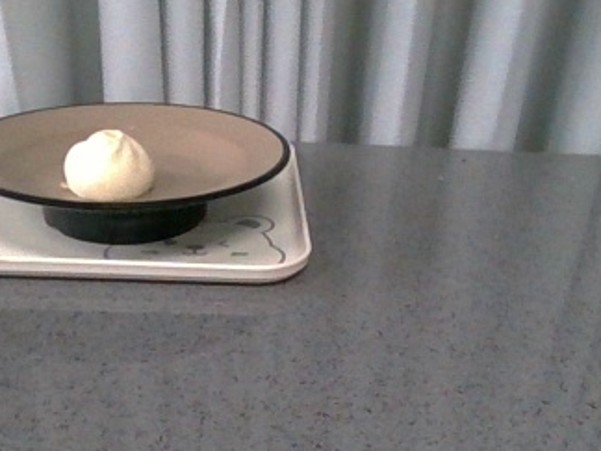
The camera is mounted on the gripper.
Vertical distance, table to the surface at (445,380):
0.0 cm
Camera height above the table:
20.0 cm
